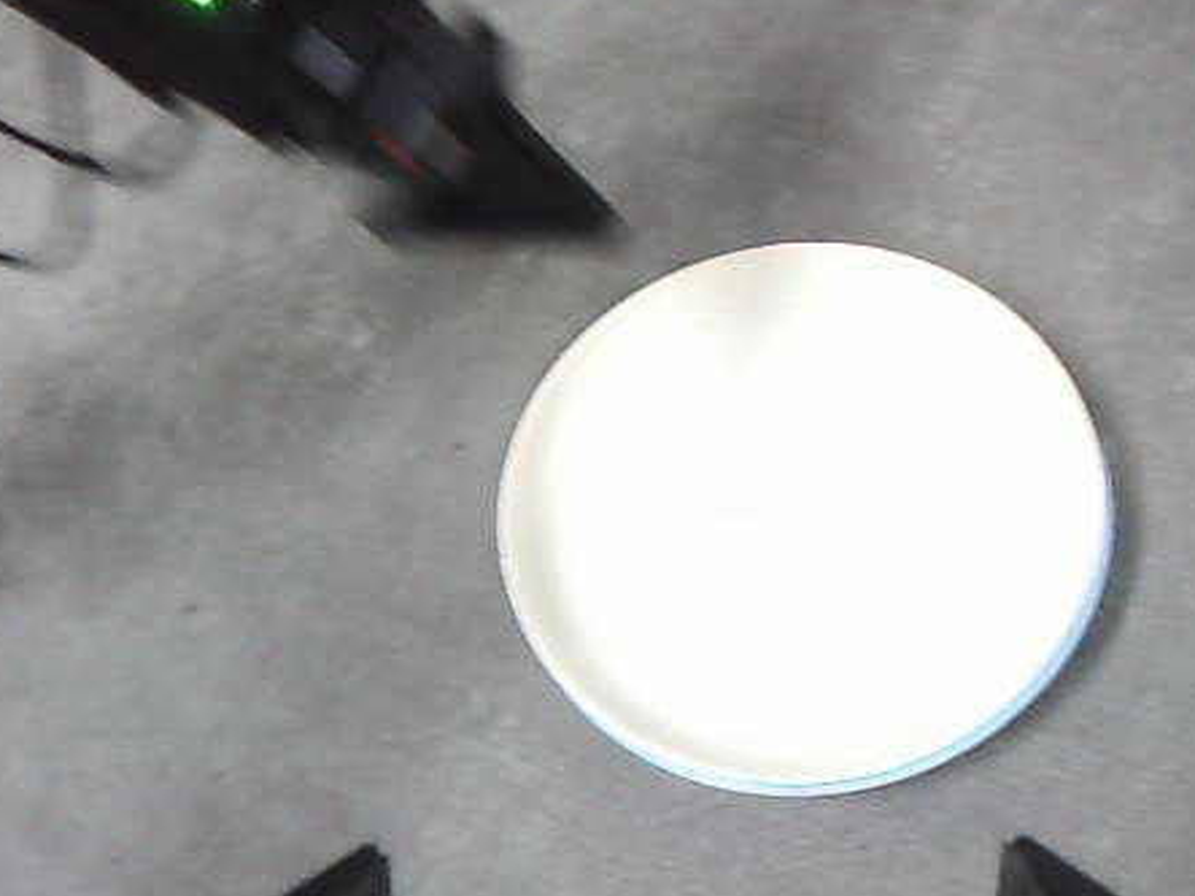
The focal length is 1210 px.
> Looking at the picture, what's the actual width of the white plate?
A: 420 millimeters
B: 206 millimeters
B
